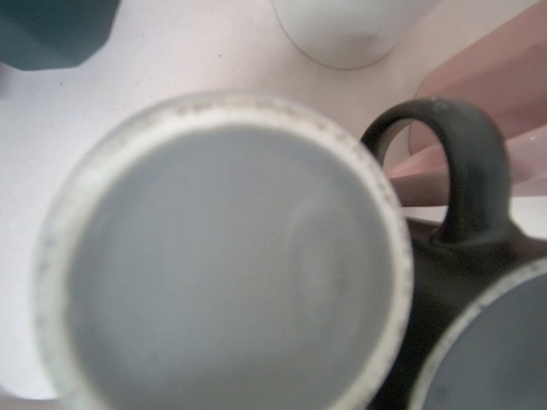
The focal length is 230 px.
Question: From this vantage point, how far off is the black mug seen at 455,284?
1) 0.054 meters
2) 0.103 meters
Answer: 1

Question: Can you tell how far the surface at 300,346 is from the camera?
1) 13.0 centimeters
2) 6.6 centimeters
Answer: 2

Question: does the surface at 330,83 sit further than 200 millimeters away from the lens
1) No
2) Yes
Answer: 1

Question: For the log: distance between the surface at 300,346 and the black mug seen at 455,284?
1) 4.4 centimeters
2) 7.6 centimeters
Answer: 1

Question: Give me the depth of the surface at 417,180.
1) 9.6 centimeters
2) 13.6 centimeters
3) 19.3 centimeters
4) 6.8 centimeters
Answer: 1

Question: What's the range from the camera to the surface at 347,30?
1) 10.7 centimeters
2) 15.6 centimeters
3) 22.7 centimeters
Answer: 1

